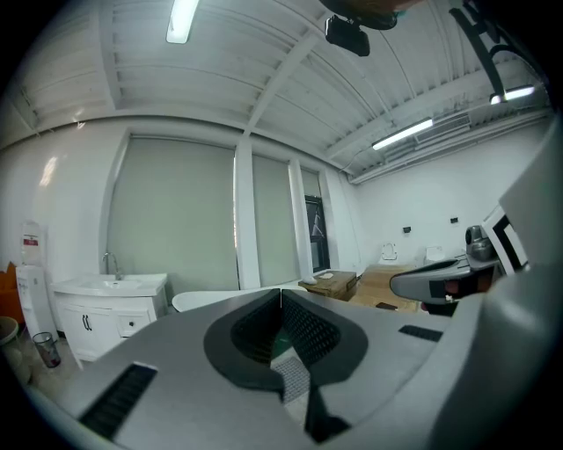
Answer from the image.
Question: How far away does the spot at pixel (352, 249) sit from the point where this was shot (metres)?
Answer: Roughly 2.773 metres from the viewpoint.

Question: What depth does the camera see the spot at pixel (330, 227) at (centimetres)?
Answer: It's roughly 265.6 centimetres from the lens.

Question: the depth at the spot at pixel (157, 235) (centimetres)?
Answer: I'd say 116.5 centimetres.

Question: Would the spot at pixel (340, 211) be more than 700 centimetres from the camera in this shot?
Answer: No.

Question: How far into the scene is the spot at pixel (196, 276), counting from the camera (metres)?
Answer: I'd say 1.338 metres.

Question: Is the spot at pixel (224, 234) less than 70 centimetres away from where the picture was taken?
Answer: No.

